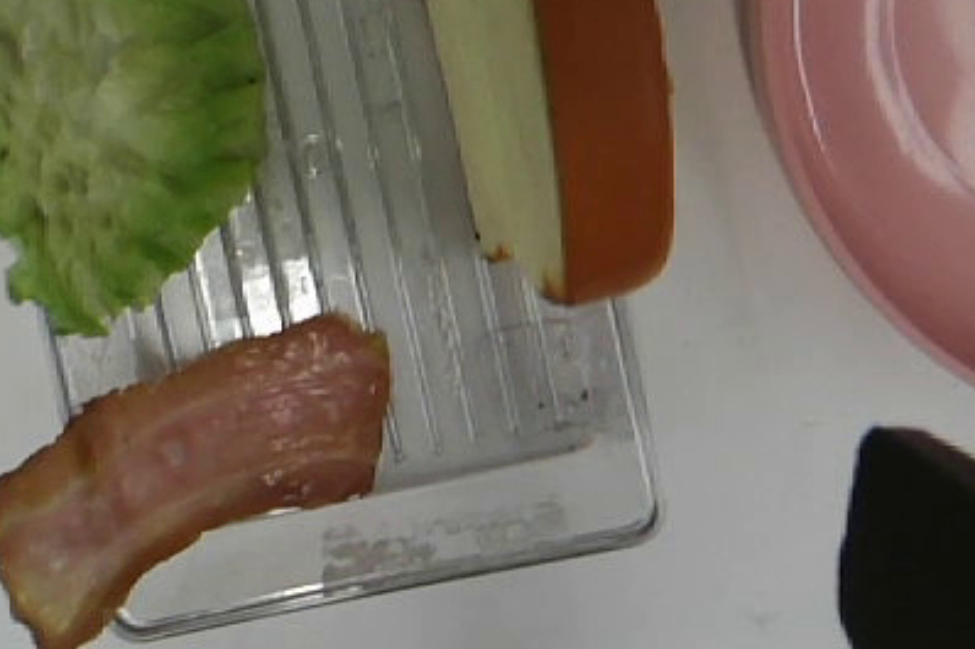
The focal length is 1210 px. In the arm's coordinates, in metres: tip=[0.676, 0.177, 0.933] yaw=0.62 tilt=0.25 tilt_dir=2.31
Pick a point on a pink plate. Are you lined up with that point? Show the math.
Pink plate: pixel (946, 1)
Going straight down, the gripper lands at: (365, 236)
Offset right in the picture ≈ 0.147 m
Offset up in the picture ≈ 0.065 m
Picture right, in the arm's axes = (cos(yaw), sin(yaw)) = (cos(0.62), sin(0.62)) = (0.814, 0.581)
Picture up, in the arm's axes = (-sin(yaw), cos(yaw)) = (-0.581, 0.814)
Move = offset right × picture right + offset up × picture up = 0.147 × (0.814, 0.581) + 0.065 × (-0.581, 0.814) = (0.082, 0.138) m
Goal = tip + move = (0.676, 0.177) + (0.082, 0.138) = (0.758, 0.315) m
Distance to move = √(0.082² + 0.138²) = 0.161 m
Lined up (within 0.02 m)? 0.161 ≥ 0.02, so no
